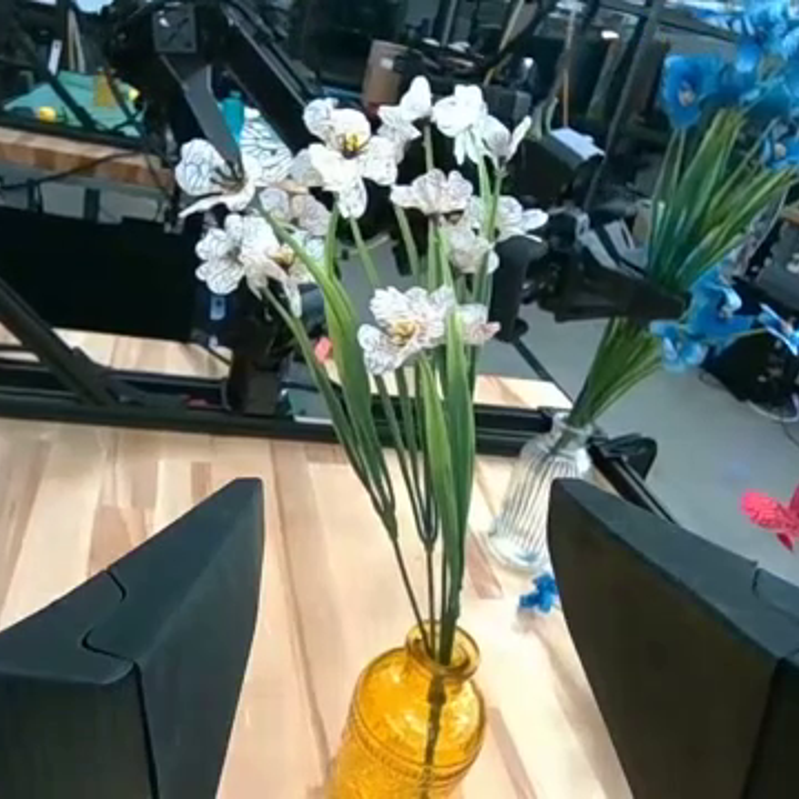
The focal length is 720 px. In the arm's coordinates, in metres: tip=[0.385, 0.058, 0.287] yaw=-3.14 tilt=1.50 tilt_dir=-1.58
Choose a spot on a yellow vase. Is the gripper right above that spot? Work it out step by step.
Yellow vase: at (396, 764)
Going straight down, the gripper lands: below the picture
Gap right in the picture ≈ 0.049 m
Gap up in the picture ≈ 0.130 m
Picture right, in the arm's axes = (cos(yaw), sin(yaw)) = (cos(-3.14), sin(-3.14)) = (-1.000, -0.002)
Picture up, in the arm's axes = (-sin(yaw), cos(yaw)) = (0.002, -1.000)
Move = gap right · picture right + gap up · picture up = 0.049 · (-1.000, -0.002) + 0.130 · (0.002, -1.000) = (-0.049, -0.130) m
Target = tip + move = (0.385, 0.058) + (-0.049, -0.130) = (0.336, -0.072) m
Length of the move = √((-0.049)² + (-0.130)²) = 0.139 m
Lined up (within 0.02 m)? 0.139 ≥ 0.02, so no
